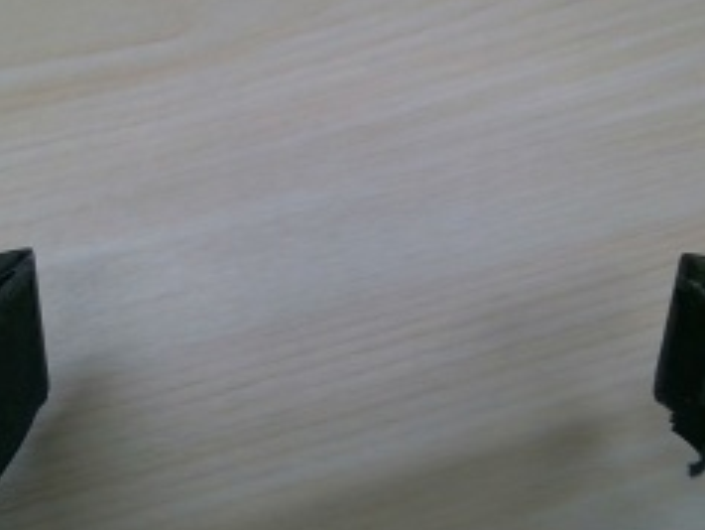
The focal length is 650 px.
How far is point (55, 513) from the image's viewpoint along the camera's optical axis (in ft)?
0.314

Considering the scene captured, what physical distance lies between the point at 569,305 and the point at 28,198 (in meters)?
0.101

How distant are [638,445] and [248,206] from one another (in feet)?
0.255

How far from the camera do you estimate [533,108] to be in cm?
13.6

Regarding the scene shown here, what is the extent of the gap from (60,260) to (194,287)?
2.5 centimetres

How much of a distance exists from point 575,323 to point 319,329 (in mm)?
45

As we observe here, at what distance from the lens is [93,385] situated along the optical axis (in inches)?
4.08

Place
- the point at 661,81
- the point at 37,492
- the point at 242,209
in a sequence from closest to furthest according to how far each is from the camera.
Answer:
1. the point at 37,492
2. the point at 242,209
3. the point at 661,81

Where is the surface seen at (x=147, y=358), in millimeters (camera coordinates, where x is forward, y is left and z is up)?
(106, 35, -16)

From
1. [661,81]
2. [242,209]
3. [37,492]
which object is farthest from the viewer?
[661,81]

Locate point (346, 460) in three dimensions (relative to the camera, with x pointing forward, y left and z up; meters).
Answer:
(0.105, 0.001, -0.031)

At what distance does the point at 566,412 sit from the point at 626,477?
1.3cm

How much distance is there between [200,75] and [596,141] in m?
0.081

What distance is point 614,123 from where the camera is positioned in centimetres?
13.7

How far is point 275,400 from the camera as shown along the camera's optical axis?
10.6 cm

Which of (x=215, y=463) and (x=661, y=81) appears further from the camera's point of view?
(x=661, y=81)

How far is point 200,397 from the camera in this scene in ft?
0.345

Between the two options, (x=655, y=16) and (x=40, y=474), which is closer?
(x=40, y=474)

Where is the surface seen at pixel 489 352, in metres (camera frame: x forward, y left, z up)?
(0.114, -0.023, -0.015)

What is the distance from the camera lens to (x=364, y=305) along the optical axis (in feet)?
0.377

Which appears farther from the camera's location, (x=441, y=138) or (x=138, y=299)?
(x=441, y=138)

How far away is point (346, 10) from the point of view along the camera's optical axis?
14.0cm

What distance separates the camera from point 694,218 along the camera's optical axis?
0.427 feet
